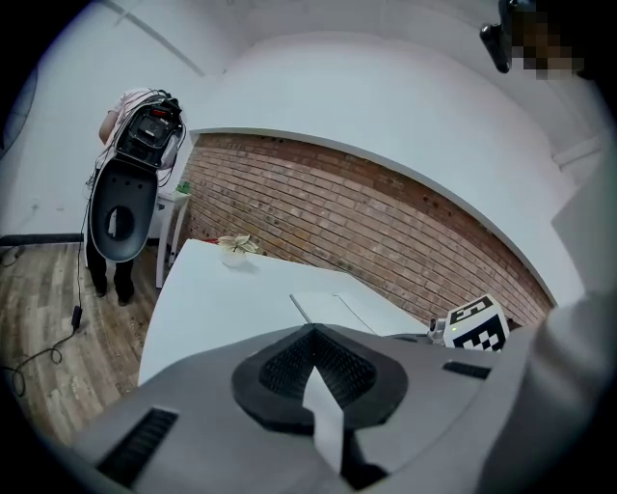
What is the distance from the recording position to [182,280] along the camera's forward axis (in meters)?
0.21

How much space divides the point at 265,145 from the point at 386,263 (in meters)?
1.23

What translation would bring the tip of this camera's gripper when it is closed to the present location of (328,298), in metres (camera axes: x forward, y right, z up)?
(0.304, 0.048, -0.096)

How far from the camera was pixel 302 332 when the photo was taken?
0.313ft

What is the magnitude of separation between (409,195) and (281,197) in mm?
821

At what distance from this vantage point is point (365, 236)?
32.79 inches

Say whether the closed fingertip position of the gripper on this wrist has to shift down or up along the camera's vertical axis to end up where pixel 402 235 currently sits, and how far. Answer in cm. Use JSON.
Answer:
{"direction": "up", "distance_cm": 12.5}

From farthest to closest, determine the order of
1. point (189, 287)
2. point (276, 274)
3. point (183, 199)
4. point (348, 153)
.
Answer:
point (183, 199)
point (348, 153)
point (276, 274)
point (189, 287)

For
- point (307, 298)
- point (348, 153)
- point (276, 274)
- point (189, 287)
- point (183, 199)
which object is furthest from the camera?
point (183, 199)

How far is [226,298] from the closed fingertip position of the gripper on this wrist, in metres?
0.20

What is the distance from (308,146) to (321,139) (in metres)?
0.17

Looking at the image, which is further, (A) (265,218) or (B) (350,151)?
(A) (265,218)

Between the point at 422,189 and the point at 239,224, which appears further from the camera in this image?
the point at 239,224

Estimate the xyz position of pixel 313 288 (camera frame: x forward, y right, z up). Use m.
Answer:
(0.450, 0.015, -0.126)

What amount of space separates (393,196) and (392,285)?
0.54 metres

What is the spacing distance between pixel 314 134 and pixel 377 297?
970mm

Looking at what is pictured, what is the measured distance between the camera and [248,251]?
1.094ft

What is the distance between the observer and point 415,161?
24.27 inches

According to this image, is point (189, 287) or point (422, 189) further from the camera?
point (422, 189)

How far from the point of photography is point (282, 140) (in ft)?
3.14

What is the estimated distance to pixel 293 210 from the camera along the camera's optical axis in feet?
3.10

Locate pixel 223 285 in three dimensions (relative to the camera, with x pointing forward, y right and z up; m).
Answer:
(0.263, -0.172, -0.074)

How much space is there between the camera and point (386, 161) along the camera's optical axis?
27.18 inches

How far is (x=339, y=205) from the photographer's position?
34.17 inches

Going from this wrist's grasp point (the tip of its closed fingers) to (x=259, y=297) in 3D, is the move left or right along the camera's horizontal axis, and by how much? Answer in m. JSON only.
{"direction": "left", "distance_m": 0.110}

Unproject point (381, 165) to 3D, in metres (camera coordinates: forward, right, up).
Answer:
(0.790, 0.453, 0.519)

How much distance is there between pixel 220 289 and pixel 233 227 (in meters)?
0.97
